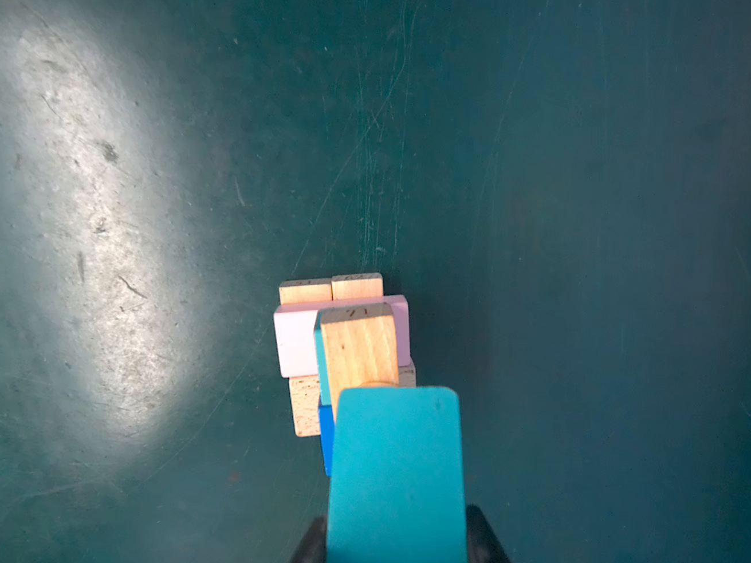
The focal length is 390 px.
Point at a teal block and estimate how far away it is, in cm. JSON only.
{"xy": [398, 481], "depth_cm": 8.4}
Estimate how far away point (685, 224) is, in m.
0.209
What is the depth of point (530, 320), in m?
0.214
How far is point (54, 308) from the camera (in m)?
0.190
